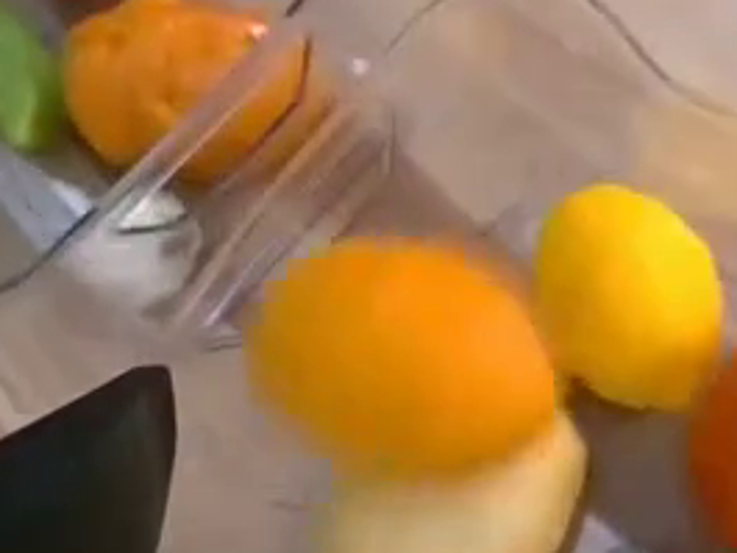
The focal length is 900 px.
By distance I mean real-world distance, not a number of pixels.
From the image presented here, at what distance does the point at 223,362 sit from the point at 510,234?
0.111 meters

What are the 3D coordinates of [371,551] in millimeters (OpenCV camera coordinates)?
(1, 72, 239)

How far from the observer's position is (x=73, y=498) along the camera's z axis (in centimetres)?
8.0

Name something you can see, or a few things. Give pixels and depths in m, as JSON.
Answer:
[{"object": "blurred orange-yellow fruit", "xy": [410, 357], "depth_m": 0.190}]

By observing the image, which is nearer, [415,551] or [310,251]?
[415,551]

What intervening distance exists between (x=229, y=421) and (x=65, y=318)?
0.269 feet

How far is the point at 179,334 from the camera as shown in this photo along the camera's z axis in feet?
1.093

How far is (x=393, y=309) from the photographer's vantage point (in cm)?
19.3

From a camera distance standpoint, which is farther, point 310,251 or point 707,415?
point 310,251

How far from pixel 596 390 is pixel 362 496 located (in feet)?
0.281

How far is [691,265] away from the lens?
24.8 centimetres

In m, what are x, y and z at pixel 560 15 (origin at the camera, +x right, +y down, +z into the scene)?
(0.072, -0.098, 0.335)

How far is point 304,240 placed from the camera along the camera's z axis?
33.2cm

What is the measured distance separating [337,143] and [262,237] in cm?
4.6

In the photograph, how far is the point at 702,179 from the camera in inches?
11.82

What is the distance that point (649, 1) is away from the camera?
327 mm

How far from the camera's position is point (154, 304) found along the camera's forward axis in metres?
0.340

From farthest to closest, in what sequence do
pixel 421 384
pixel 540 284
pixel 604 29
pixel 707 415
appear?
pixel 604 29, pixel 540 284, pixel 707 415, pixel 421 384
